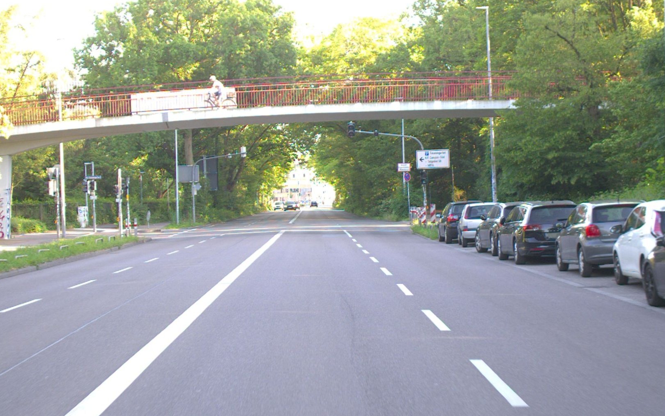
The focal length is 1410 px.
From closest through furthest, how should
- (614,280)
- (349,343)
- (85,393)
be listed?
(85,393), (349,343), (614,280)

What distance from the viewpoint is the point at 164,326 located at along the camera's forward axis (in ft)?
54.7

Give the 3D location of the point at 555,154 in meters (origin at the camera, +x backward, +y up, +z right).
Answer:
(-54.11, 2.04, 8.56)

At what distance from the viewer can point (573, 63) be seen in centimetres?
5416

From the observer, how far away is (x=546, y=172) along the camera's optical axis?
5518 centimetres

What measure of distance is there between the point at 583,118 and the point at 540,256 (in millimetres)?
24801

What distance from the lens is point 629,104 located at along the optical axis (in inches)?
2142

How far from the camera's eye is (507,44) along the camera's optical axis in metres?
76.7

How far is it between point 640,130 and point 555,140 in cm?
439

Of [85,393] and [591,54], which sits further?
[591,54]

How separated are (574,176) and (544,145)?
1.74m

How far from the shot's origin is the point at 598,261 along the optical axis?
26892 millimetres

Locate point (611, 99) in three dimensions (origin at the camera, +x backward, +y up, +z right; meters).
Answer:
(-53.71, 4.11, 10.60)

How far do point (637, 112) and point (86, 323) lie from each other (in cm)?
3615

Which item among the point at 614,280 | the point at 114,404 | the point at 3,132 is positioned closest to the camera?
the point at 114,404

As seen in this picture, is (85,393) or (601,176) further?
(601,176)

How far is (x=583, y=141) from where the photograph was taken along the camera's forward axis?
2282 inches

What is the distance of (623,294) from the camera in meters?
22.6

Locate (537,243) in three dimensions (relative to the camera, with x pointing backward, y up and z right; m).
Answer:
(-32.73, -0.81, 4.74)

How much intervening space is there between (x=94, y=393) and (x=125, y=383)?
0.55 meters

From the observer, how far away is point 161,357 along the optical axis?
44.2 feet

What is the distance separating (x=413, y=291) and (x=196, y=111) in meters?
41.3
